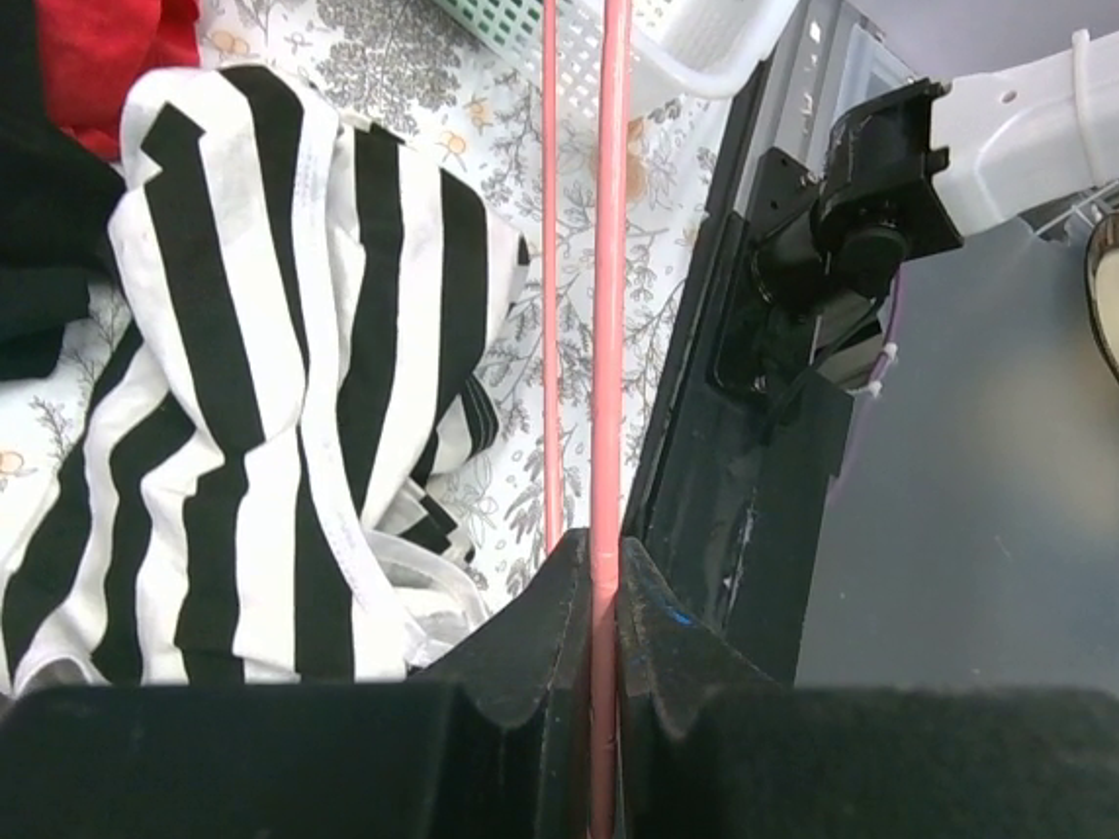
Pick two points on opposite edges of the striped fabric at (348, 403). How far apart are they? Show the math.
Real size ≈ 16.3 cm
Opposite edges: (102, 375), (495, 421)
Size in the image = √((495 − 102)² + (421 − 375)²) = 396 px
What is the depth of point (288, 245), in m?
0.28
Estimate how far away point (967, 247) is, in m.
0.64
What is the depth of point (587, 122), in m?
0.46
